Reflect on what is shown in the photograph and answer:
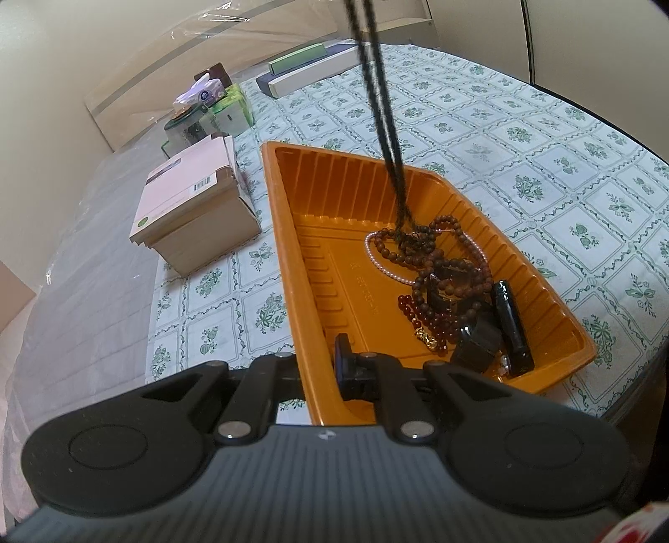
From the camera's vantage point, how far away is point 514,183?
0.33 metres

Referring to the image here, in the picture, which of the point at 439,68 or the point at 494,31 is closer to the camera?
the point at 439,68

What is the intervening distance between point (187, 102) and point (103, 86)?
132.3cm

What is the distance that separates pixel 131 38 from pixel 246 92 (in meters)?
1.10

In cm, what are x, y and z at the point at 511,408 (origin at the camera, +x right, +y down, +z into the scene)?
(4.5, 3.5, 6.0)

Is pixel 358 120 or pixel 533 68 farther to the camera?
pixel 533 68

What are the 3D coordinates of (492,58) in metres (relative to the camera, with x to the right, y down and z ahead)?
(0.962, -1.200, 1.313)

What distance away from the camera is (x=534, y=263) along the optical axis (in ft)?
0.85

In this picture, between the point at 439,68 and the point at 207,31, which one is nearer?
the point at 439,68

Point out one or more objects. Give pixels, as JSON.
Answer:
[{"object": "black bead necklace", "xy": [379, 100]}]

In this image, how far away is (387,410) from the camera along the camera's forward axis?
67mm

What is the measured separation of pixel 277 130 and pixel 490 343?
2.094 ft

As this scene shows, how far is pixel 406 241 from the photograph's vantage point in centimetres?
29.5

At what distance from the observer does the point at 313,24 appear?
1439mm

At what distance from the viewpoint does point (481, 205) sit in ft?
1.09

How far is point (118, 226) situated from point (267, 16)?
151.1cm

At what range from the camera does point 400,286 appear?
0.854ft

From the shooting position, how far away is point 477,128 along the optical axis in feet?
1.41
